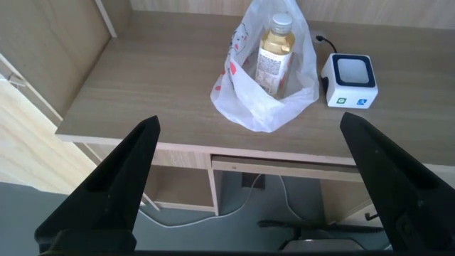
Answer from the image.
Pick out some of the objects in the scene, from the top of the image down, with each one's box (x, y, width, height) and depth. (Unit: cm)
1. white plastic bag: [210, 0, 108, 132], 46.8 cm
2. clear plastic bottle: [255, 14, 40, 85], 42.7 cm

